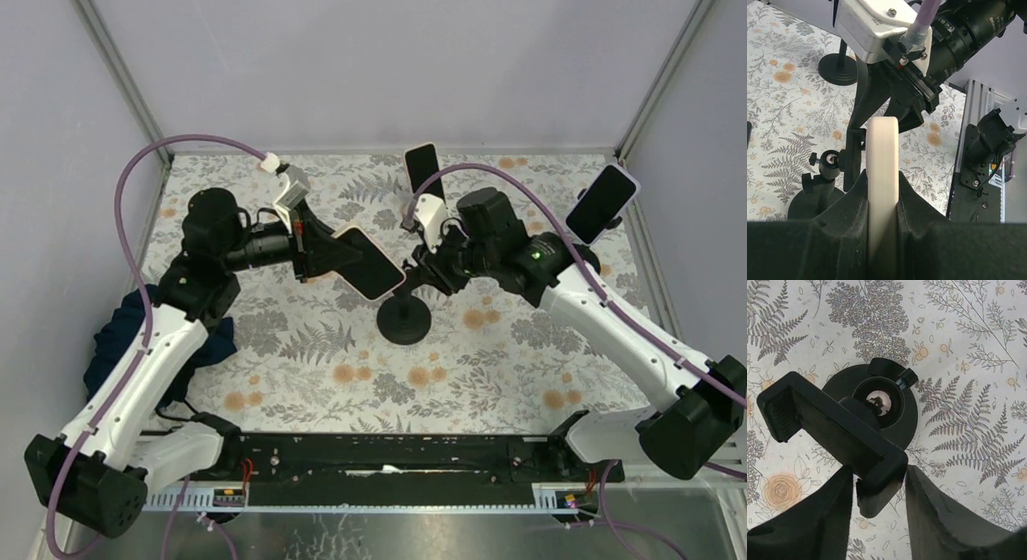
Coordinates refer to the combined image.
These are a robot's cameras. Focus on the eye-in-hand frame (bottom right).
Operator: I'd like to know how much farther the spot at pixel [817, 460] is than the spot at pixel [868, 485] from where the camera is.
Robot: about 230 millimetres
Operator: What's the range from the camera to the clamp located at [835, 436]?
Robot: about 144 millimetres
Operator: How far back from the lens is the spot at pixel [987, 426]?
Robot: about 372 millimetres
Operator: What's the distance from my viewpoint to the spot at pixel [759, 288]?
Robot: about 354 millimetres
Operator: Compute the norm of the vector from the spot at pixel [815, 493] to the clamp located at [835, 436].
Robot: about 44 millimetres
Operator: How far is the spot at pixel [755, 375] from where the picture was taken?
Robot: about 351 millimetres
Operator: I want to know how far the spot at pixel [815, 493] is from the camera.
Robot: about 103 millimetres
Operator: Judging from the image, how far is the spot at pixel [868, 485] from the spot at pixel [987, 426]?
Robot: about 278 millimetres
